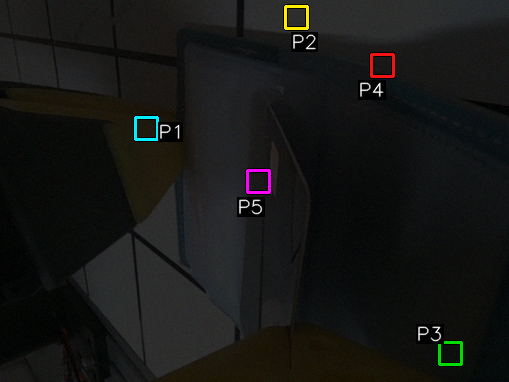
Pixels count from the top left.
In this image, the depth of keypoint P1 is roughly 144 mm.
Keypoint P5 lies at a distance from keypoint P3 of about 74 mm.
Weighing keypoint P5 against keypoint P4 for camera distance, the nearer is keypoint P4.
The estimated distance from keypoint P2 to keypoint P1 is 61 mm.
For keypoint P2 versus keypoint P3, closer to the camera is keypoint P3.
